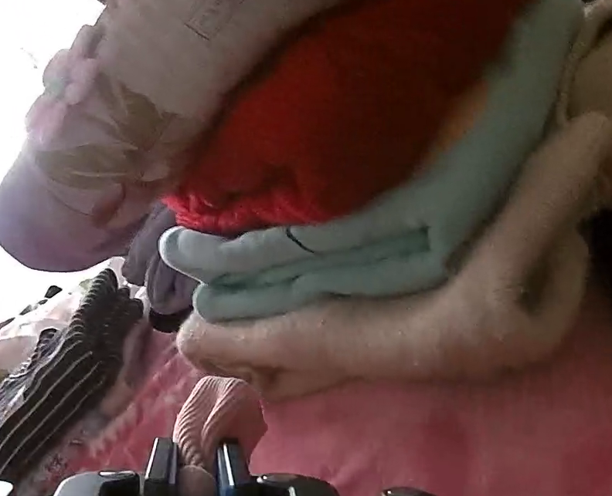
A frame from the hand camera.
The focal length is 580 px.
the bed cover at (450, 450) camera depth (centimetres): 16.5
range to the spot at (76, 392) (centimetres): 37.7
